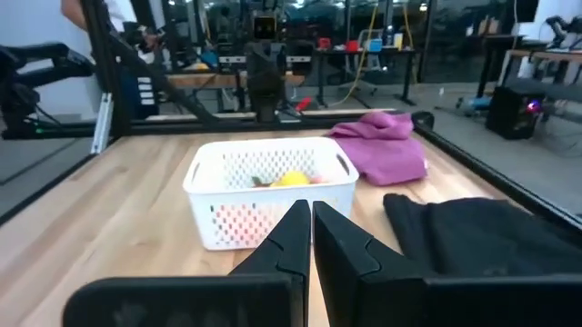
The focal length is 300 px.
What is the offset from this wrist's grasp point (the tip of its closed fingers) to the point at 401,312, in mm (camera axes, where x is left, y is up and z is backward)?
(-7, -5, 64)

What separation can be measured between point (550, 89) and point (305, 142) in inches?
146.25

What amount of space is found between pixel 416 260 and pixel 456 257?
42 mm

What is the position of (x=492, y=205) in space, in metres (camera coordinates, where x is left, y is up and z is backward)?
(-0.274, -0.058, -0.397)

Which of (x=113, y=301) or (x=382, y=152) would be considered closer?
(x=113, y=301)

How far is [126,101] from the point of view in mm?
722

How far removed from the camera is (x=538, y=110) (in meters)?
3.000

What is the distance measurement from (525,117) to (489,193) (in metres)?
3.370

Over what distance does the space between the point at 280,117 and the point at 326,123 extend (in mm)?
122

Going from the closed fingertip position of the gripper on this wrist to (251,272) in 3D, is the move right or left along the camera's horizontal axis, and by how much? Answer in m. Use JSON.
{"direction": "left", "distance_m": 0.018}

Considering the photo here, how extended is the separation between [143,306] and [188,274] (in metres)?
0.310

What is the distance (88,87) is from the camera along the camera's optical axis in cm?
338.4

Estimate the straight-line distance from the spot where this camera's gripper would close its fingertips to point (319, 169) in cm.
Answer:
34.9

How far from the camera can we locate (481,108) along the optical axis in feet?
12.235

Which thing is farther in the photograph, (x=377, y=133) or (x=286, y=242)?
(x=377, y=133)

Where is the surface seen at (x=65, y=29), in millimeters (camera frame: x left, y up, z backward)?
(2443, 1456, -3199)

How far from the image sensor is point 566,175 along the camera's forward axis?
2.332 metres

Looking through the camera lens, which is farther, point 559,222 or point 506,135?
point 506,135

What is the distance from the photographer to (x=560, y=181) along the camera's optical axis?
2.253 meters

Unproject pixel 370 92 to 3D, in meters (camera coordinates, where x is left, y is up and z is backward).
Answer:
(-1.239, 1.083, -4.532)

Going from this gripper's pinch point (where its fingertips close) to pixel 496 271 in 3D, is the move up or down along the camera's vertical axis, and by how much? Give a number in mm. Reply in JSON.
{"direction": "down", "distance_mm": 91}

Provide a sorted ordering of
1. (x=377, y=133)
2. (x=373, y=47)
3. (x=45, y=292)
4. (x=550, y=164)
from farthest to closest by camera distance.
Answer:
(x=373, y=47) → (x=550, y=164) → (x=377, y=133) → (x=45, y=292)

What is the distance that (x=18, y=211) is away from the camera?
1.405 ft

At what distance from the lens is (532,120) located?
9.990 feet

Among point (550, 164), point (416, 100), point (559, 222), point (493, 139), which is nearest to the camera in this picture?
point (559, 222)

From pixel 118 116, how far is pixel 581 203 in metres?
2.702

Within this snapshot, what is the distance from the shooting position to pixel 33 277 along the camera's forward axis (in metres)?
0.312
